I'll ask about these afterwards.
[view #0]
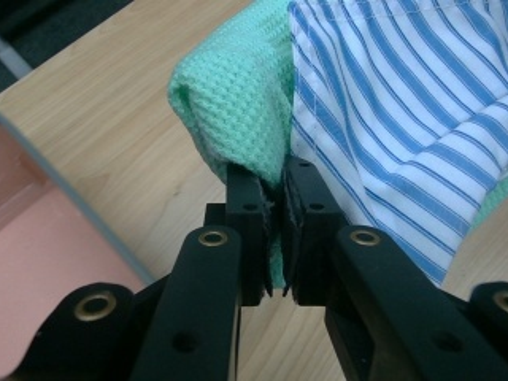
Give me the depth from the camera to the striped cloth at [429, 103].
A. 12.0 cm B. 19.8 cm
A.
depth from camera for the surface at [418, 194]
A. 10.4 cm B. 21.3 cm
A.
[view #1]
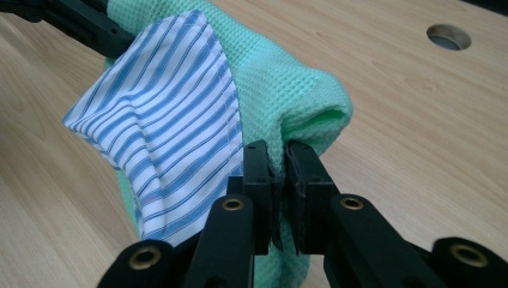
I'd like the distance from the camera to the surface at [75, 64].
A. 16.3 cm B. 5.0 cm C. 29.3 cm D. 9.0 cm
C.
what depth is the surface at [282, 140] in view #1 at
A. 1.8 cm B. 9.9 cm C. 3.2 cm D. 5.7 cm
B.
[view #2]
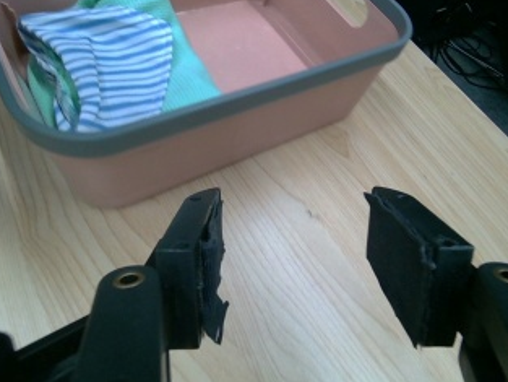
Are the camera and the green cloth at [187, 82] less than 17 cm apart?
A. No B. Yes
A.
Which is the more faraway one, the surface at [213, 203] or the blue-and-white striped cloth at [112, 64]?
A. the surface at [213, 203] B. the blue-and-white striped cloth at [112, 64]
B.
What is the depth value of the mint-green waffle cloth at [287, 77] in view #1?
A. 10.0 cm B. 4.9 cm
A.
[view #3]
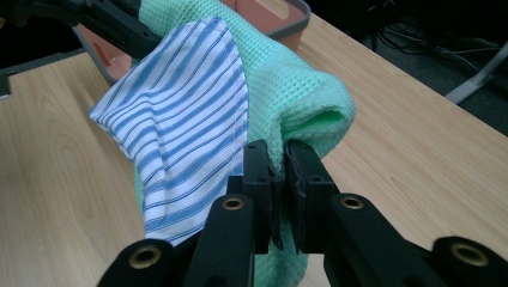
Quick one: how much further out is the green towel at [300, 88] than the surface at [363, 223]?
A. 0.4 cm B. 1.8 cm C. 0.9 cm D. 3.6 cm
D.
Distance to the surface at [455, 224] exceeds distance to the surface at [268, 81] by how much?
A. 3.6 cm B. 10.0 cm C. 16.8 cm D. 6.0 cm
C.
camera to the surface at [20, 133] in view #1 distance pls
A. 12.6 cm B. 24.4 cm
B.
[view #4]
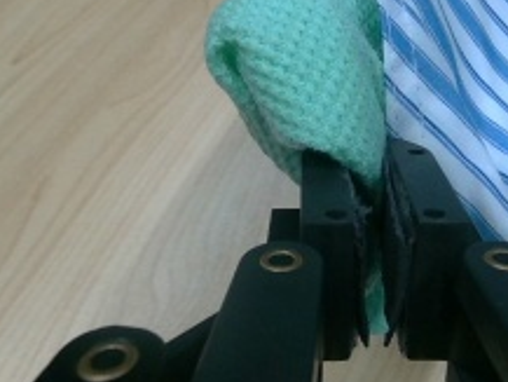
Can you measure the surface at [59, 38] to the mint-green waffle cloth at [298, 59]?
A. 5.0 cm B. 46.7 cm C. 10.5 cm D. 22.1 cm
D.
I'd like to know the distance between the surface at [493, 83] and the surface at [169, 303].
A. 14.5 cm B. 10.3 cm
A.
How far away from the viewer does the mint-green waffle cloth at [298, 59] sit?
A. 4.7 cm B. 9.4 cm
B.
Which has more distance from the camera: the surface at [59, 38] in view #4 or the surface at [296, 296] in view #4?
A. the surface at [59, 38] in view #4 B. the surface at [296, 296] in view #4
A.
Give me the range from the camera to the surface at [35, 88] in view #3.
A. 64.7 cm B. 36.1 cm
B.
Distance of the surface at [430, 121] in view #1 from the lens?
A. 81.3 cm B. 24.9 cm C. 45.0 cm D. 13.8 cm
B.
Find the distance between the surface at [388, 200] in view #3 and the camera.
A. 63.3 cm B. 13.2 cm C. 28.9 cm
C.
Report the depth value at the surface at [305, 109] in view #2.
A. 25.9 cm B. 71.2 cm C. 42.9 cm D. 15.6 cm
A.
